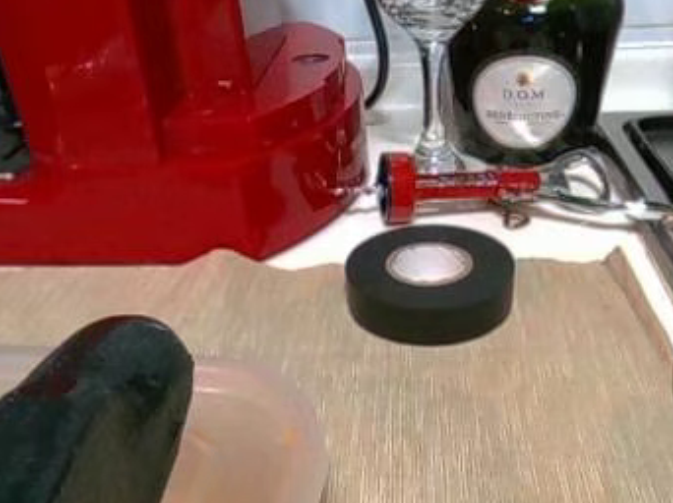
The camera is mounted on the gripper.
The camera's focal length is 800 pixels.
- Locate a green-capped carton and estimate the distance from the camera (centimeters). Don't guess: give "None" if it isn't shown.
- None
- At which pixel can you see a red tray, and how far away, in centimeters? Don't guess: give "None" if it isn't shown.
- None
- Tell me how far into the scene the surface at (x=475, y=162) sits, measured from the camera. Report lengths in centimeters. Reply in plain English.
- 43.4 cm or so.
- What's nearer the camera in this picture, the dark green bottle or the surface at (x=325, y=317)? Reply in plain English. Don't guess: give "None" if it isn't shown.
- The nearer one is the surface at (x=325, y=317).
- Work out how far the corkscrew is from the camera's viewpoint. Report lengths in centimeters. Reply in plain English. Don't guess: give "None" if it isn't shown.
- That's 39.6 cm.
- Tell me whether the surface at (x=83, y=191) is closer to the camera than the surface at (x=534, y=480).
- No
